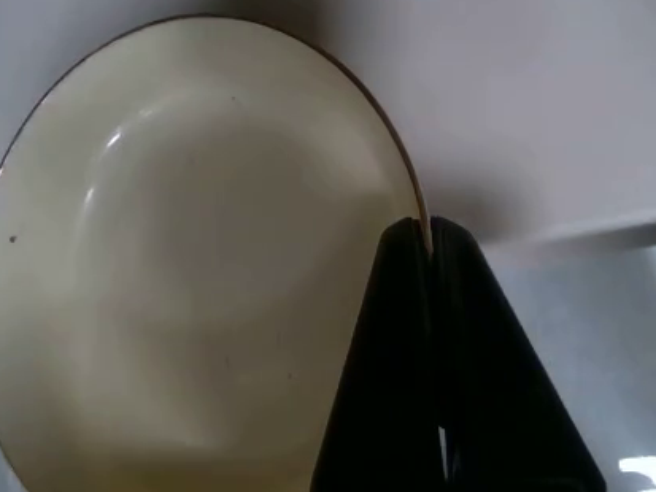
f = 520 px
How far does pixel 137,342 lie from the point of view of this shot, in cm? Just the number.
18.7
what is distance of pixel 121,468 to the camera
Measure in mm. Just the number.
174
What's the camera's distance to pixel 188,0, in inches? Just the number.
8.3
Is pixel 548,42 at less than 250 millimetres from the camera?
yes
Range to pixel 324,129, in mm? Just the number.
162
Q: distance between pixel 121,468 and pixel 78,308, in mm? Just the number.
56
